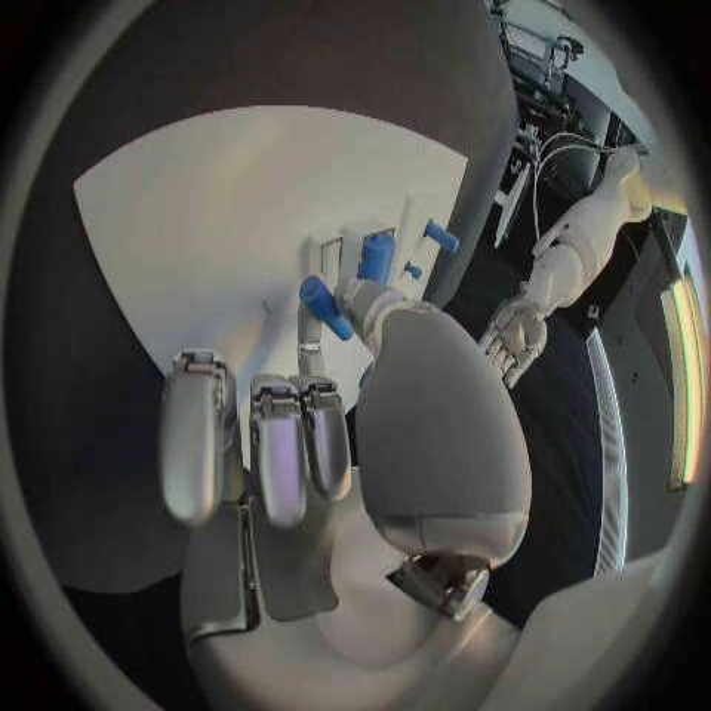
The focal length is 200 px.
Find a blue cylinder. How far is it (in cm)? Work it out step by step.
Location: (376, 258)
Opposite edges: (361, 252), (392, 259)
Apparent size = √((392 − 361)² + (259 − 252)²) = 32 px
Real size ≈ 2.4 cm
Distance from the camera = focal length × real size / apparent size = 200 × 2.4 / 32 = 15.0 cm
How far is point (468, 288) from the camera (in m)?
1.42
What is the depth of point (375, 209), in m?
0.15
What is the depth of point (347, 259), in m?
0.14
